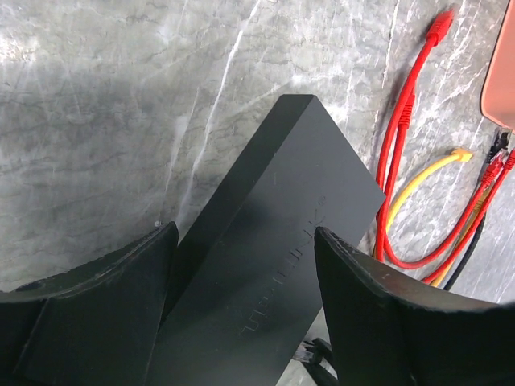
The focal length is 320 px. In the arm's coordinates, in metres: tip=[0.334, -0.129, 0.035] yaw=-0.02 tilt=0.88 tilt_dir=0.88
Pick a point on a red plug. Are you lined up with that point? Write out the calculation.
Red plug: pixel (440, 26)
Where the gripper would land if it went straight down: (243, 232)
Error right in the image: about 0.173 m
Error up in the image: about 0.120 m
Image right, in the arm's axes = (cos(yaw), sin(yaw)) = (cos(-0.02), sin(-0.02)) = (1.000, -0.020)
Image up, in the arm's axes = (-sin(yaw), cos(yaw)) = (0.020, 1.000)
Move = error right * image right + error up * image up = 0.173 * (1.000, -0.020) + 0.120 * (0.020, 1.000) = (0.175, 0.117) m
Target = tip + move = (0.334, -0.129) + (0.175, 0.117) = (0.509, -0.012) m
Distance to move = sqrt(0.175^2 + 0.117^2) = 0.211 m
Lined up (within 0.02 m)? 0.211 >= 0.02, so no
